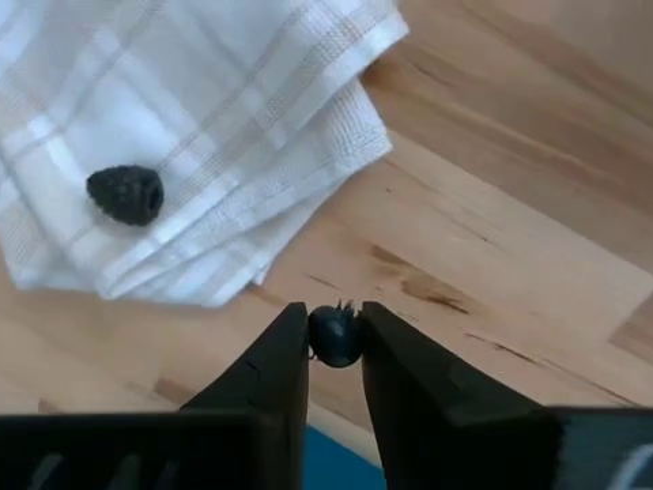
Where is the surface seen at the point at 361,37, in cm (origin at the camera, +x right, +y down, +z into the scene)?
(1.0, -6.1, 13.2)

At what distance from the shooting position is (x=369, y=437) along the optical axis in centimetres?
22.5

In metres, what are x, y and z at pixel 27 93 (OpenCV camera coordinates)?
(-0.116, -0.059, 0.162)

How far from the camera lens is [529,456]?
0.041m

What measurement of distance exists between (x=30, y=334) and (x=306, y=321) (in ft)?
0.676

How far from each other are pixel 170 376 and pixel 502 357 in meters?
0.162

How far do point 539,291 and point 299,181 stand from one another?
111 millimetres

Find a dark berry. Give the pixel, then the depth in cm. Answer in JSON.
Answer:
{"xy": [125, 193], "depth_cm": 15.2}

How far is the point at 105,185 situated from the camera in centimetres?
15.1

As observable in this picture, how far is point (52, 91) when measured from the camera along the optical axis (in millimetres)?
162

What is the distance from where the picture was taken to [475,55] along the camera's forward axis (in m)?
0.163

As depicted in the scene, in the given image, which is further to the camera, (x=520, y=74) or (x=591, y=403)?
(x=591, y=403)

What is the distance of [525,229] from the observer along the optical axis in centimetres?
18.2

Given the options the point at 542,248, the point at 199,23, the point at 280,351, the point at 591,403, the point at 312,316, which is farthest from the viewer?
the point at 591,403

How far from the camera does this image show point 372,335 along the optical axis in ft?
0.296

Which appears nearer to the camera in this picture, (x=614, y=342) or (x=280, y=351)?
(x=280, y=351)

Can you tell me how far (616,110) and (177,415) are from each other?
0.607 ft

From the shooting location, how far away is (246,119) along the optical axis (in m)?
0.155
